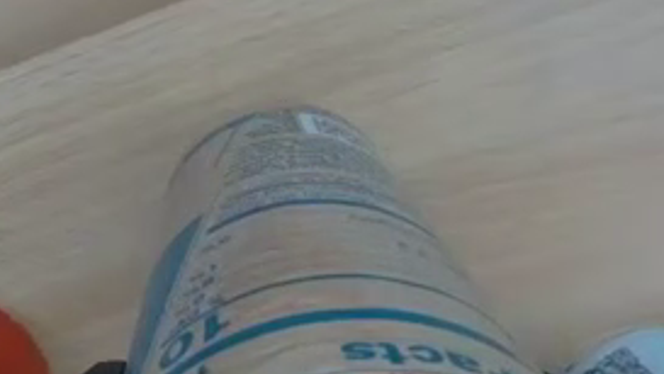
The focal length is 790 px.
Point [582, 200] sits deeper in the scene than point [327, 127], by 1.6 inches.
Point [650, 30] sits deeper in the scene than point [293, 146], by 1.9 inches.
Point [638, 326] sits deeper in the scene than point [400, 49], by 1.7 inches.
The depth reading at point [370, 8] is 7.2 inches.
